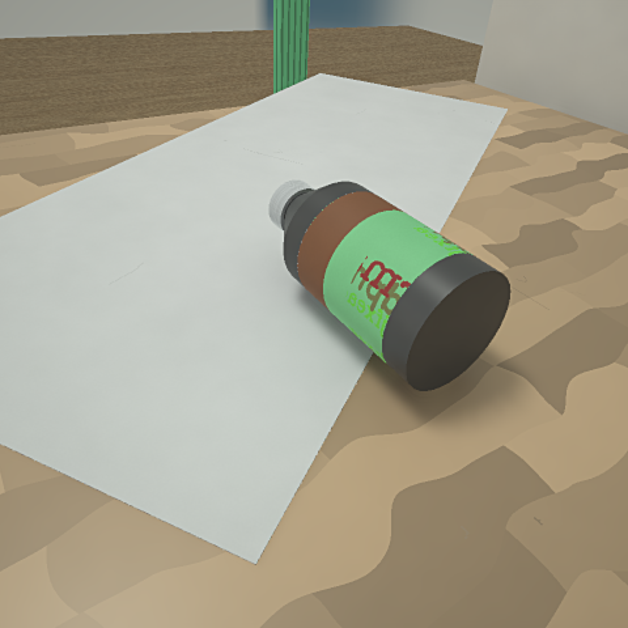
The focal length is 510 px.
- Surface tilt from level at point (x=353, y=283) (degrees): 68°
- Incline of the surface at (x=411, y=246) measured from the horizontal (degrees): 15°
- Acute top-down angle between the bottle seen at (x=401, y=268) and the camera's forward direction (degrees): 36°
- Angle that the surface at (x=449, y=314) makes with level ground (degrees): 90°
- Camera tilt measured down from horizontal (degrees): 38°
